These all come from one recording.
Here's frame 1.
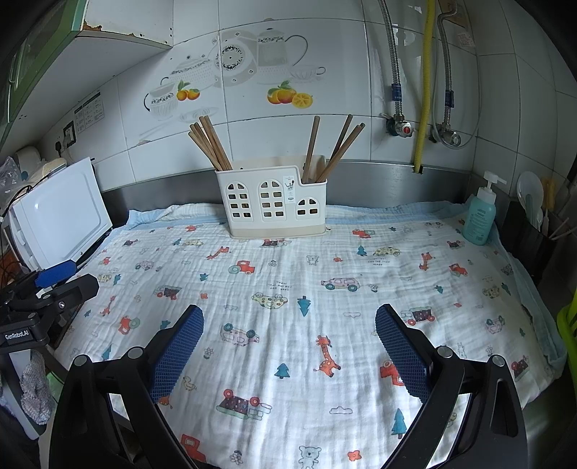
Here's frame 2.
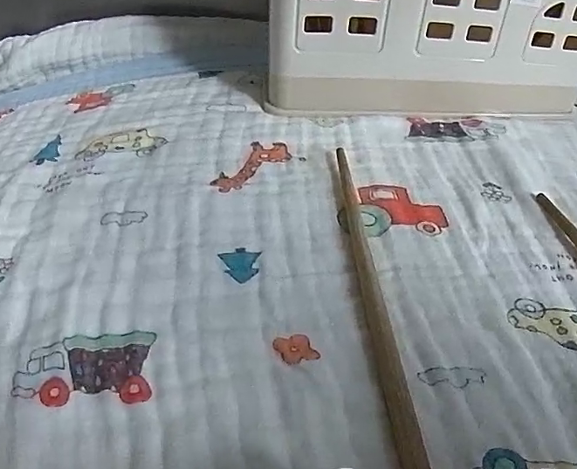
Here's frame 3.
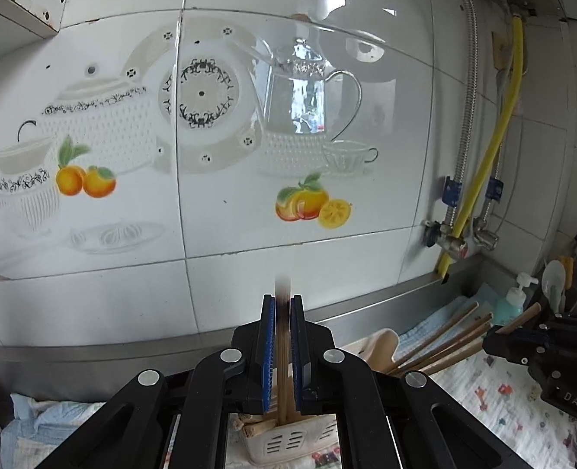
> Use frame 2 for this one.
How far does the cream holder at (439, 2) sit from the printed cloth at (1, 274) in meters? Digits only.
0.234
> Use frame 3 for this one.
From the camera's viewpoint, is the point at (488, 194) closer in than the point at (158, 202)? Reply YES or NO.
NO.
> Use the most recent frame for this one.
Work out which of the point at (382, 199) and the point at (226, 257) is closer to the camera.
point at (226, 257)
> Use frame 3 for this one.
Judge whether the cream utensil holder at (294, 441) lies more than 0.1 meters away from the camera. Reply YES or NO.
YES.
